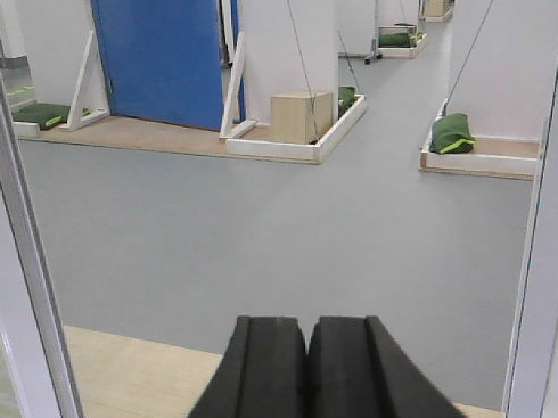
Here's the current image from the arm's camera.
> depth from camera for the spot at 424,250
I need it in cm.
204.3 cm.
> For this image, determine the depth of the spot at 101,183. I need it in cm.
281.0 cm.
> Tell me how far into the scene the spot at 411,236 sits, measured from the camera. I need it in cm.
213.8 cm.
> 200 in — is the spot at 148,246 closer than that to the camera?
Yes.
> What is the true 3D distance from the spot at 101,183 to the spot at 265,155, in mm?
834 mm.
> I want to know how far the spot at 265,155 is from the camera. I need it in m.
3.020 m.
